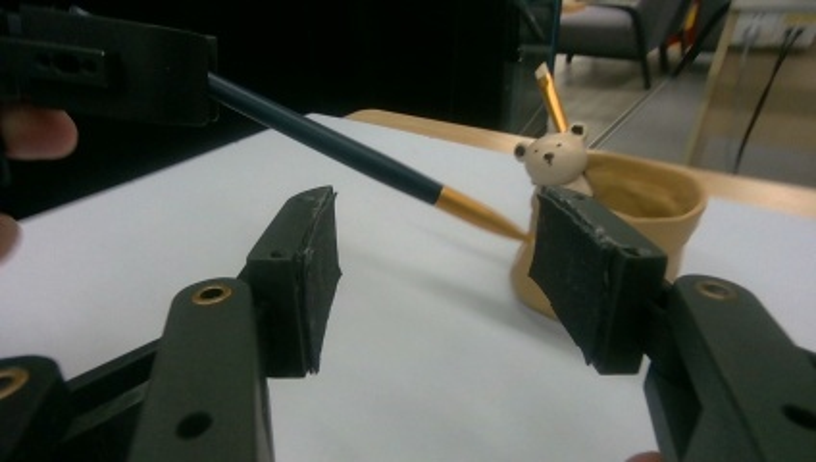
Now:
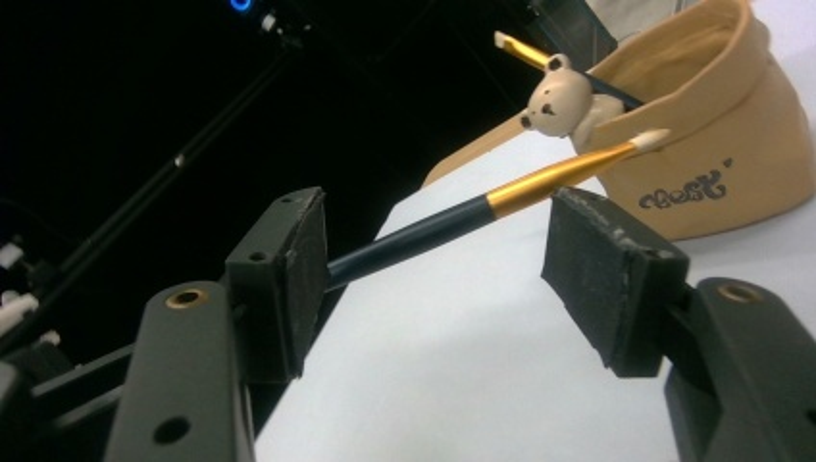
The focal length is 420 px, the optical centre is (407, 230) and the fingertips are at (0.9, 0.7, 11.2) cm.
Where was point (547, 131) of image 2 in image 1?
[531, 172]
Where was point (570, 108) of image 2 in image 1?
[564, 170]
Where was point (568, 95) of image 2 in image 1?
[570, 160]
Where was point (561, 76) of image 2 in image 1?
[575, 142]
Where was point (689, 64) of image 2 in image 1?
[635, 202]
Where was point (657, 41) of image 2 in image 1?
[632, 170]
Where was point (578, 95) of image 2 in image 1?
[576, 165]
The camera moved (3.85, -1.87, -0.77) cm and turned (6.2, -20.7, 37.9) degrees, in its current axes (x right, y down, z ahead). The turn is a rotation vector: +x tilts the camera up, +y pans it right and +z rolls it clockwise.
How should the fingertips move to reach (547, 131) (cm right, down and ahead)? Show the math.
In image 1: (531, 172)
Lens distortion: small
Corrected for the turn = (531, 172) rotated by (-6.2, 20.7, -37.9) degrees = (645, 83)
Shift in x = 645 − 547 = 98 px
Pixels from centre = 645 − 407 = 238 px
Depth = (focal length × move right − pixels from centre × move ahead) ÷ shift = (420 × 3.85 − 238 × (-0.77)) ÷ 98 = (1617 − (-183.26)) ÷ 98 = 1800.26 ÷ 98 = 18.4 cm
Right of the camera = (x − centre x) × depth ÷ focal length = (547 − 407) × 18.4 ÷ 420 = 6.1 cm
Down from the camera = (y − centre y) × depth ÷ focal length = (131 − 230) × 18.4 ÷ 420 = -4.3 cm
Offset = (right, down, depth) − fingertips = (6.1, -4.3, 18.4) − (0.9, 0.7, 11.2) = (5.2, -5.0, 7.2) cm
Would closing now pinch that exact spot? no
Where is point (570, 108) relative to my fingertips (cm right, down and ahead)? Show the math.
In image 1: (564, 170)
Lens distortion: small
Corrected for the turn = (564, 170) rotated by (-6.2, 20.7, -37.9) degrees = (678, 53)
Shift in x = 678 − 570 = 108 px
Pixels from centre = 678 − 407 = 271 px
Depth = (focal length × move right − pixels from centre × move ahead) ÷ shift = (420 × 3.85 − 271 × (-0.77)) ÷ 108 = (1617 − (-208.67)) ÷ 108 = 1825.67 ÷ 108 = 16.9 cm
Right of the camera = (x − centre x) × depth ÷ focal length = (570 − 407) × 16.9 ÷ 420 = 6.6 cm
Down from the camera = (y − centre y) × depth ÷ focal length = (108 − 230) × 16.9 ÷ 420 = -4.9 cm
Offset = (right, down, depth) − fingertips = (6.6, -4.9, 16.9) − (0.9, 0.7, 11.2) = (5.7, -5.6, 5.7) cm
Would closing now pinch that exact spot? no
